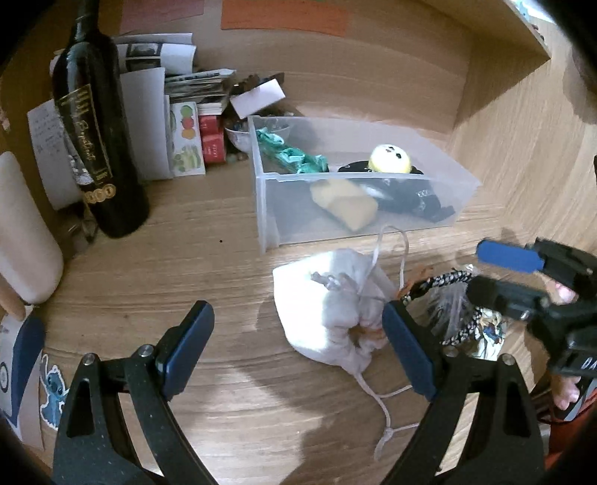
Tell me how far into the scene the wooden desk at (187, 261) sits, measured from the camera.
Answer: 17.3 centimeters.
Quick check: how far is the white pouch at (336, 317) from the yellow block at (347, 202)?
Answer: 10.1 centimeters.
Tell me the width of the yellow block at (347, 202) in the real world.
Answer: 3.2 centimeters.
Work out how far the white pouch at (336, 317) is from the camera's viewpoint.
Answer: 10.9 centimeters.
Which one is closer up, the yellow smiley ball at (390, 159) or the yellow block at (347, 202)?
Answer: The yellow block.
